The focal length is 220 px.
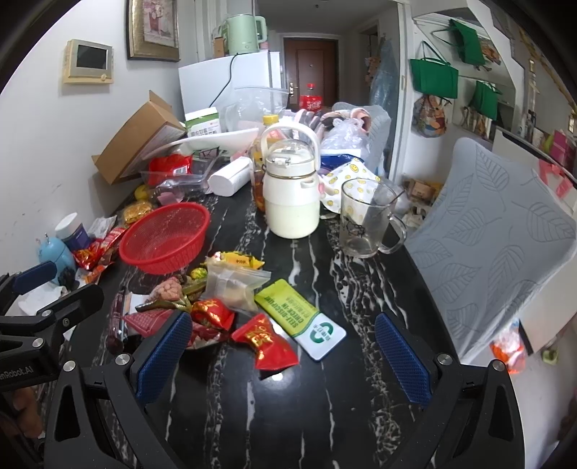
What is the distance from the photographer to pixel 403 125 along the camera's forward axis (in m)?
1.519

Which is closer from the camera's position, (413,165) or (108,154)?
(108,154)

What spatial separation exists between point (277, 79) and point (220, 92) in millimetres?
282

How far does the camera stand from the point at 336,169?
1.648 ft

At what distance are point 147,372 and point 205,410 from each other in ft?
0.614

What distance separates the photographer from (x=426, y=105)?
4.346ft

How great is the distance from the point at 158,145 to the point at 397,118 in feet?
6.181

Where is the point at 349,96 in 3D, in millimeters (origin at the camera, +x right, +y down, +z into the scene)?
(1012, -2328, 2775)

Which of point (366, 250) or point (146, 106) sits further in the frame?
point (146, 106)

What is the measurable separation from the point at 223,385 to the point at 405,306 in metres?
0.263

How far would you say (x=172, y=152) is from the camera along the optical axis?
1.920 feet

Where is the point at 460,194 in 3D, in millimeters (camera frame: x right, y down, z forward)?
(468, -137, 441)

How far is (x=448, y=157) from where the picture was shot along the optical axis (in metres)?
1.597

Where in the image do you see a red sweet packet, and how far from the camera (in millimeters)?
(267, 343), 228 millimeters

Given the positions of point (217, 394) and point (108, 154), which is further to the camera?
point (108, 154)

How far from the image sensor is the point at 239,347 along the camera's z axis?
9.82 inches

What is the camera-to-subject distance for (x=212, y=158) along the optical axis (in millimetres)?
628

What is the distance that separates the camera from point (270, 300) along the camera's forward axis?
293mm
